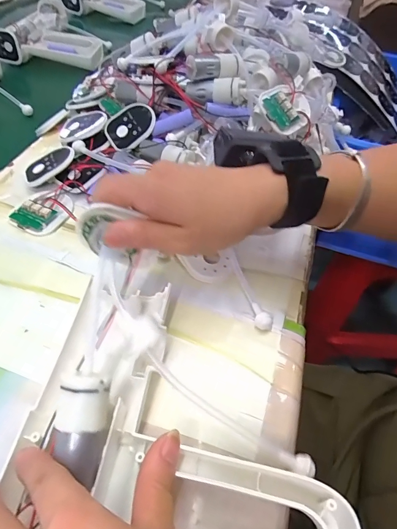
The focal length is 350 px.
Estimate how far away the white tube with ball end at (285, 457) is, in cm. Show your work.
Endpoints: (150, 364), (314, 473)
True size ≈ 11.7 cm
Apparent size = √((314 − 150)² + (473 − 364)²) = 197 px
Depth = focal length × true size / apparent size = 350 × 11.7 / 197 = 20.8 cm
